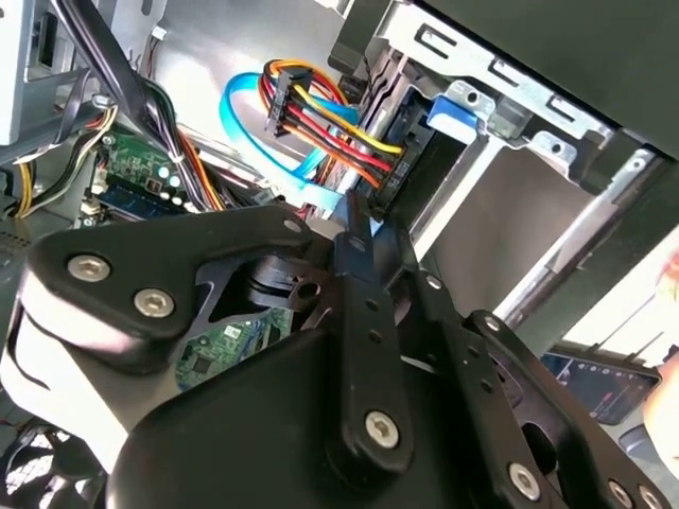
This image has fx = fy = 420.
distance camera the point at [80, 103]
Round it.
The z-distance from the camera to the point at [80, 103] is 22 cm.

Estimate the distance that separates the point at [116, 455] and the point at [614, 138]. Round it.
distance from the point at [116, 455] to the point at [614, 138] is roughly 16 cm

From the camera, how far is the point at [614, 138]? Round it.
Looking through the camera, the point at [614, 138] is about 13 cm away.

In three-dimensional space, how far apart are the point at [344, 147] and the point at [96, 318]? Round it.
As the crow flies, the point at [344, 147] to the point at [96, 318] is 10 cm.

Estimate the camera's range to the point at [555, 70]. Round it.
The estimated depth of the point at [555, 70] from the camera is 12 cm.

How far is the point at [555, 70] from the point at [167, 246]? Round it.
The straight-line distance between the point at [555, 70] and the point at [167, 246] is 12 cm.

